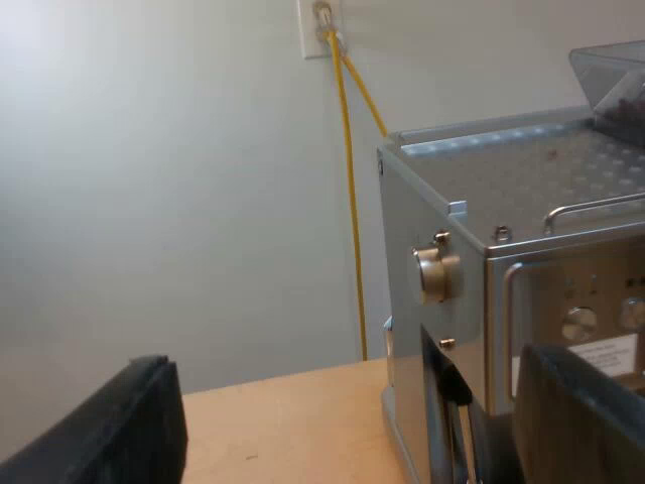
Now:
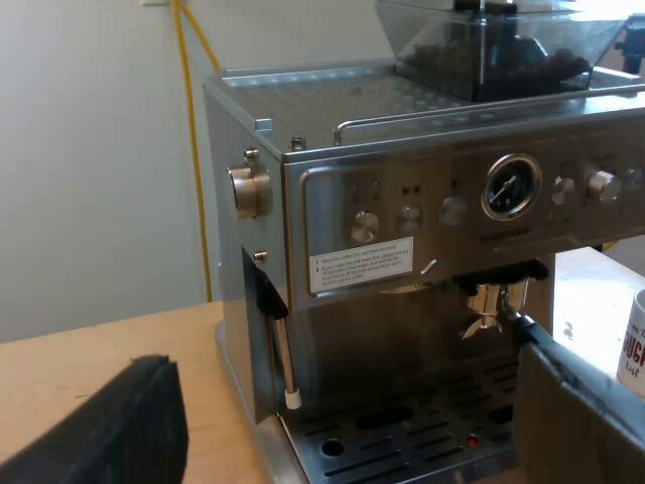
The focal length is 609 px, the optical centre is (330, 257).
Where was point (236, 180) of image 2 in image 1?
[423, 263]
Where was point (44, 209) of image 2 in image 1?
[215, 257]
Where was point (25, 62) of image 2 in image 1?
[202, 122]
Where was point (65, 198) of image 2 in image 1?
[233, 247]
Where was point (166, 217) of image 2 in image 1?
[324, 264]
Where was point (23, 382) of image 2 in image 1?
[198, 438]
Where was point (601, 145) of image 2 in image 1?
out of view
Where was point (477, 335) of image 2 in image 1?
out of view
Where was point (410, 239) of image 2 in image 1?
[633, 337]
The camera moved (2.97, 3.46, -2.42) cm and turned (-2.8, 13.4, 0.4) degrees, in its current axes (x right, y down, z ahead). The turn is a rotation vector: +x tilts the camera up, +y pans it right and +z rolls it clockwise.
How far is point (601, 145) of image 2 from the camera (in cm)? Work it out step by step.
In image 1: out of view, so can't triangulate
Depth ≈ 39.2 cm
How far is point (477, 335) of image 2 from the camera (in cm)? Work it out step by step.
In image 1: out of view, so can't triangulate
Depth ≈ 59.7 cm
